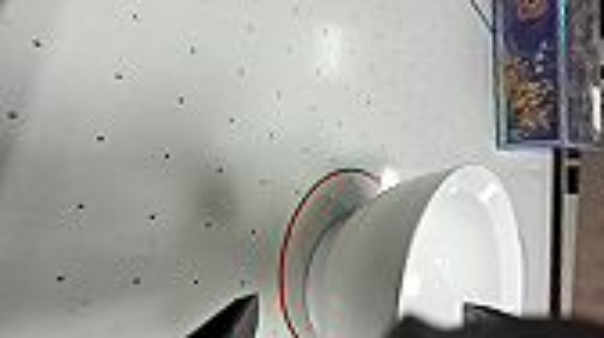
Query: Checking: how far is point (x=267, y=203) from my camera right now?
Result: about 6.8 in
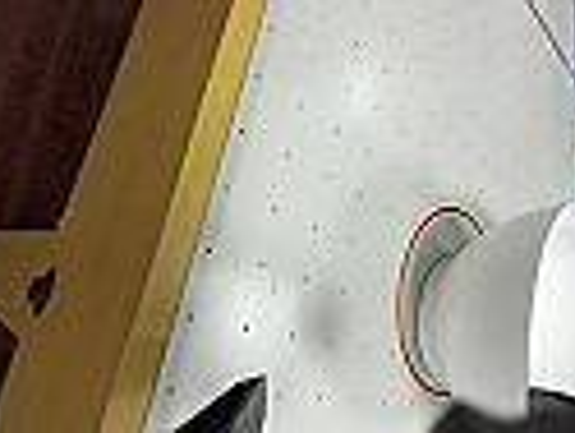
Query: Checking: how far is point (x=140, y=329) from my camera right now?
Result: about 5.2 in
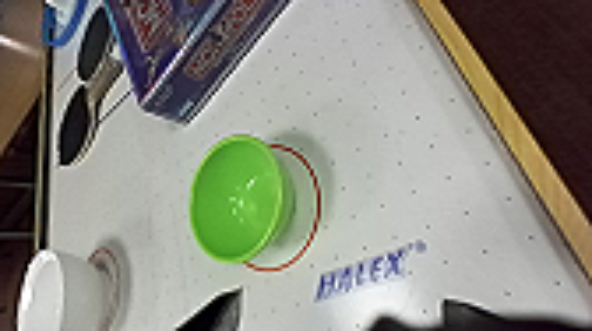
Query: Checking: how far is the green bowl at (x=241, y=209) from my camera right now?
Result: about 12.6 in
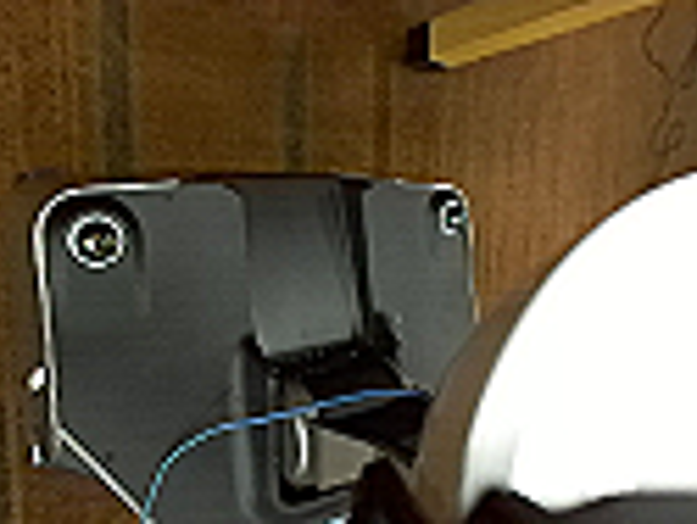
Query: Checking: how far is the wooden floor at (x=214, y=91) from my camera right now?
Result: about 34.5 in
